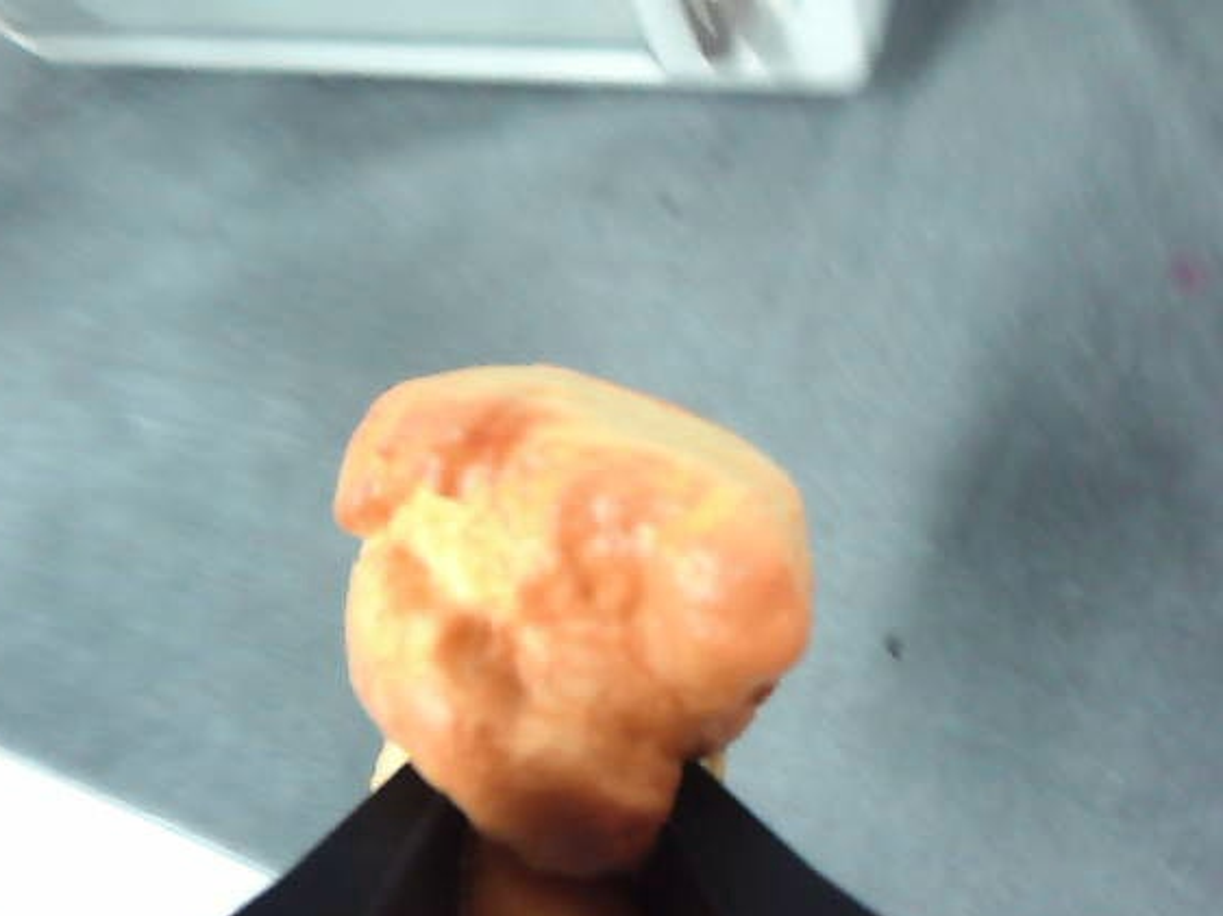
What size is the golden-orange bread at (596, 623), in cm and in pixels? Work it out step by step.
Real size: about 5.0 cm
Edge pixels: (352, 435), (736, 732)
Apparent size = sqrt((736 - 352)^2 + (732 - 435)^2) = 485 px
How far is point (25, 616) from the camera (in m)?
0.406
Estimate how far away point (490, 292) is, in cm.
35.9
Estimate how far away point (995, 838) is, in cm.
26.4
